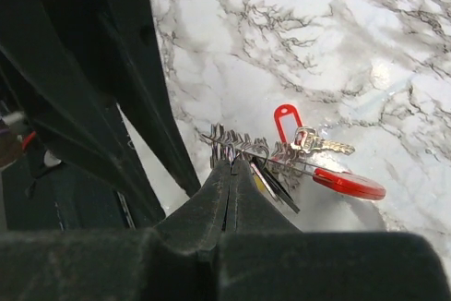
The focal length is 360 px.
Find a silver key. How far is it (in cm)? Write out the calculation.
Position in the image: (307, 142)
Edge pixels: (294, 136), (350, 153)
Size in pixels = √((350 − 294)² + (153 − 136)²) = 59 px
Actual size ≈ 5.0 cm
Depth = focal length × actual size / size in pixels = 360 × 5.0 / 59 = 30.5 cm
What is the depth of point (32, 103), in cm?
16.5
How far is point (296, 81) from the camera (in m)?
0.354
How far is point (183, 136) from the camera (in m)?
0.369
